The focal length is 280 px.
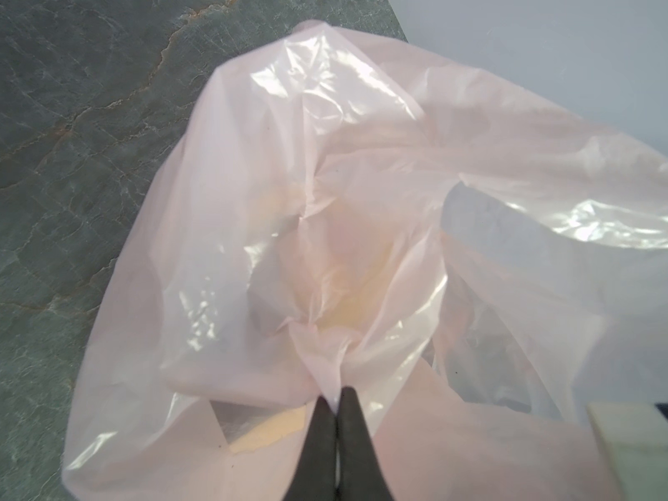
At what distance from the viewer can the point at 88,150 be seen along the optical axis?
0.220 meters

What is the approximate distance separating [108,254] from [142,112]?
0.119 metres

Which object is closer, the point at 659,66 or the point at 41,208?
the point at 41,208

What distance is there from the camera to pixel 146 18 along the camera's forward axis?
25.1 cm

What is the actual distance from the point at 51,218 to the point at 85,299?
0.061 meters

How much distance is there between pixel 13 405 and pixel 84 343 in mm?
49

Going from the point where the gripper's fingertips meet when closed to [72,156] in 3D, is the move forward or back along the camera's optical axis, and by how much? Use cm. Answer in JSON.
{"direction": "forward", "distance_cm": 11.9}

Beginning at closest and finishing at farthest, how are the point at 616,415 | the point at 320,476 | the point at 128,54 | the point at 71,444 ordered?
1. the point at 320,476
2. the point at 616,415
3. the point at 71,444
4. the point at 128,54

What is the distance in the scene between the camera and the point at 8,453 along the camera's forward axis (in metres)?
0.184

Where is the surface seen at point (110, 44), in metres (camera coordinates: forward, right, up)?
(0.234, -0.191, 0.165)

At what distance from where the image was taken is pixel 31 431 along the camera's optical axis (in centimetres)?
19.0

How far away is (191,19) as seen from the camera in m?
0.272

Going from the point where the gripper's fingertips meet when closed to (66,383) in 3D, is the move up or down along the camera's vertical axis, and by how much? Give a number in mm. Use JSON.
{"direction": "down", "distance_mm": 41}

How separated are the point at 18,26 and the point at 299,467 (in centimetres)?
33.7

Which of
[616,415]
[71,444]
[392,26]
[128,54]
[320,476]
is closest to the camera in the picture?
[320,476]

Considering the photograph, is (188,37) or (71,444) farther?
(188,37)

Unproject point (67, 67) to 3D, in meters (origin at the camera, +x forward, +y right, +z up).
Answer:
(0.217, -0.212, 0.136)

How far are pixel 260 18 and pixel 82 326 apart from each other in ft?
1.094

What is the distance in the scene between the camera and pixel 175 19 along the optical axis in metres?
0.264

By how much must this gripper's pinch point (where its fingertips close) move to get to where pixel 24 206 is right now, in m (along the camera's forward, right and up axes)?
(0.102, -0.222, 0.079)

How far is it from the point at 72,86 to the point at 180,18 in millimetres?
117

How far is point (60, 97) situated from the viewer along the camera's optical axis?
0.701 ft

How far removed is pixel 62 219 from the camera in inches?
8.19

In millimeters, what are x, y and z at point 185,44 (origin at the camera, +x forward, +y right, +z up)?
(267, -144, 187)

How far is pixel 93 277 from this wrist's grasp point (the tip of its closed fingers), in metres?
0.222

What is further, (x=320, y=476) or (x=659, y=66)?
(x=659, y=66)

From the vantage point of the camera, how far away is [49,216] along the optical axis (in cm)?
20.5
